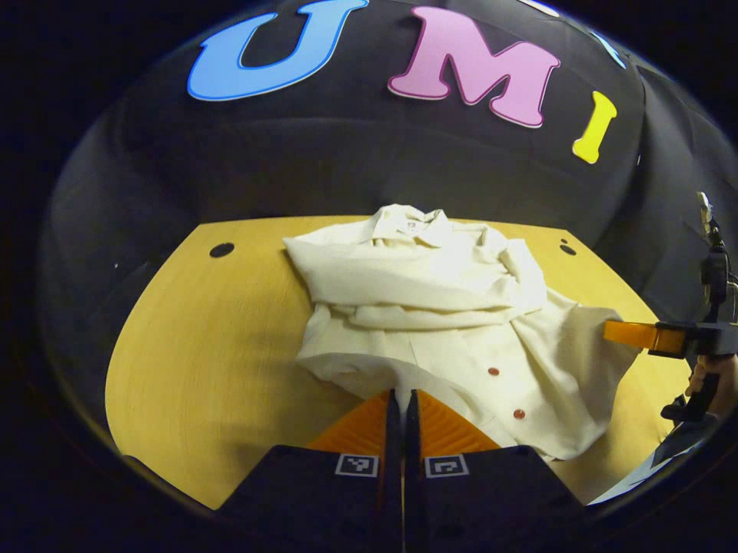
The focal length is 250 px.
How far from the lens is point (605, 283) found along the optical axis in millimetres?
382

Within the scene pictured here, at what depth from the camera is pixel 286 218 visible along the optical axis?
521mm

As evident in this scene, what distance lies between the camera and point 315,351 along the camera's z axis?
0.251 meters

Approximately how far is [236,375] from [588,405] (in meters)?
0.387

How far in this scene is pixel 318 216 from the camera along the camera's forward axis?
0.529m

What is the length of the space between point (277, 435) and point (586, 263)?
72.6cm

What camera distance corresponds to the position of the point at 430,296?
28.9 cm

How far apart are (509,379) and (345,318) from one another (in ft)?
0.689

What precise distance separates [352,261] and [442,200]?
31.5 centimetres

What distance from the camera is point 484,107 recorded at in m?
0.333

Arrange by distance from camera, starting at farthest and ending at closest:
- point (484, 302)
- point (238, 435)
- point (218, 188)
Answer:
point (218, 188), point (484, 302), point (238, 435)

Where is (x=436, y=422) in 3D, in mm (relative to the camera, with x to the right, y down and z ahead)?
(29, 77, 93)

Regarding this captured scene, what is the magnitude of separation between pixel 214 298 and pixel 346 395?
0.834 feet

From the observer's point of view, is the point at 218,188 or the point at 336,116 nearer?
the point at 336,116

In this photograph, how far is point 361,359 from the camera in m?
0.177

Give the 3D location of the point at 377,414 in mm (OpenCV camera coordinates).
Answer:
(2, 76, 103)

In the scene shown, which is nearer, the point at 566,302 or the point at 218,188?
the point at 566,302

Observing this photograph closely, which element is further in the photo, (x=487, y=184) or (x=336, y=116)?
(x=487, y=184)

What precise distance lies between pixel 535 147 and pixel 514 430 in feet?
1.996

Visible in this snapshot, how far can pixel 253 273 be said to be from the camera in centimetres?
37.0

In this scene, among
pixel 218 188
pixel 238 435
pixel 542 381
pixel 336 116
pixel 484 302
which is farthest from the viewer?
pixel 218 188

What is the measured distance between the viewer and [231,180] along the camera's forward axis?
429 millimetres

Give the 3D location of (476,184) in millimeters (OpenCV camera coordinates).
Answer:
(236, -241, 485)
